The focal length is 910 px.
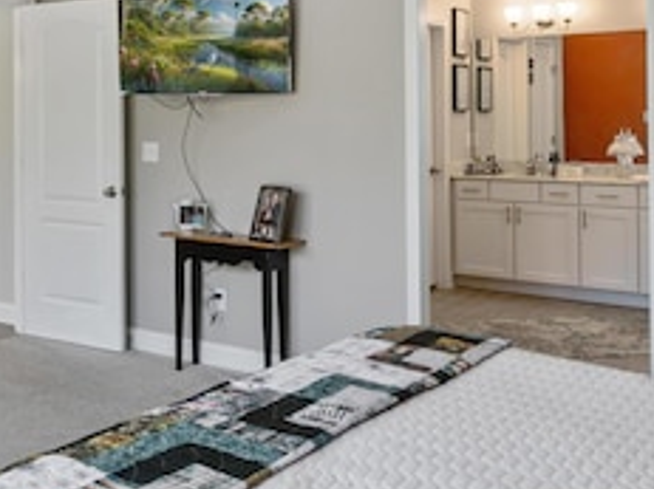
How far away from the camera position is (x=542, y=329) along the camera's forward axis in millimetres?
6033

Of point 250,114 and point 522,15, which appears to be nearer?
point 250,114

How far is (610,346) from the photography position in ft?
18.7

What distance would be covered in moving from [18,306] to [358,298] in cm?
219

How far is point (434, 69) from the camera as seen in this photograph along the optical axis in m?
6.84

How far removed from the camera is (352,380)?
248 cm

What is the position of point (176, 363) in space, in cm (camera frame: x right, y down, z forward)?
(-80, 61, 482)

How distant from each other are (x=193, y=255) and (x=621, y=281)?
10.4 ft

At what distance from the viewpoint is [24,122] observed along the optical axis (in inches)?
203

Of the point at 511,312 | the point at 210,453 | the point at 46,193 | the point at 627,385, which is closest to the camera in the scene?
the point at 210,453

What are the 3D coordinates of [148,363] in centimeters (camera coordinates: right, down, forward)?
(-97, 63, 492)

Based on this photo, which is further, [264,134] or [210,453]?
[264,134]

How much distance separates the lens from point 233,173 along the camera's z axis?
4.78 meters

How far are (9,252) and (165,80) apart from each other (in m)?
1.78

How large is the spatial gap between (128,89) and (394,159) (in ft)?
4.93

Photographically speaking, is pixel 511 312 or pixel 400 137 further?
pixel 511 312

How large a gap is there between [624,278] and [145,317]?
327 centimetres

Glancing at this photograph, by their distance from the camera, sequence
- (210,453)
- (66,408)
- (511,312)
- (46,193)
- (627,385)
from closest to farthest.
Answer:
(210,453)
(627,385)
(66,408)
(46,193)
(511,312)

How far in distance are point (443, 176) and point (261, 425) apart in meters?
5.16

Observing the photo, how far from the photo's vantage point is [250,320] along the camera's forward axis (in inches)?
190

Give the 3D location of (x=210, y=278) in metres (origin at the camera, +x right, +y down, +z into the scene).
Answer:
(-0.63, 0.18, 4.91)

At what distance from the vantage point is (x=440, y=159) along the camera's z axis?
23.1ft

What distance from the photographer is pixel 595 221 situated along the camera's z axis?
6595 millimetres
